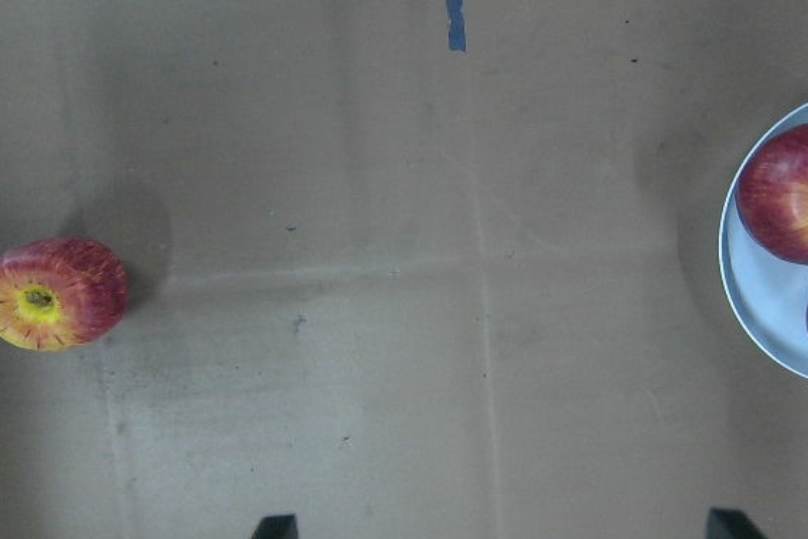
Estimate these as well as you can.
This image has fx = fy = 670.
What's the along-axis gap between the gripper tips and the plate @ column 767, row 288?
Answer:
26.0cm.
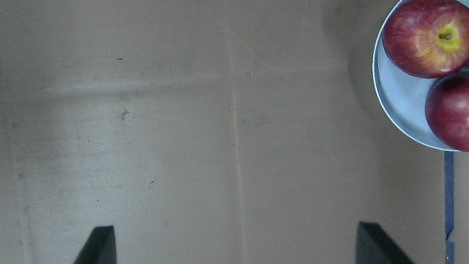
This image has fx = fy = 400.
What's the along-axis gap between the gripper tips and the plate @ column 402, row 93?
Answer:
26.0cm.
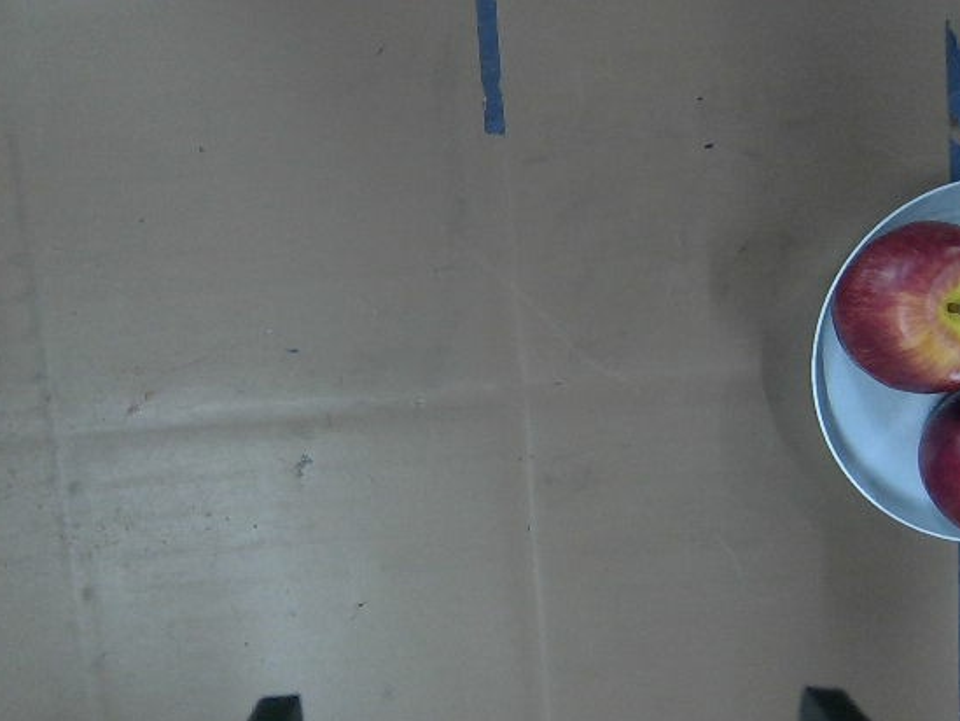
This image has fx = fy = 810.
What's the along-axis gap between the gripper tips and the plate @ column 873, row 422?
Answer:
26.2cm.
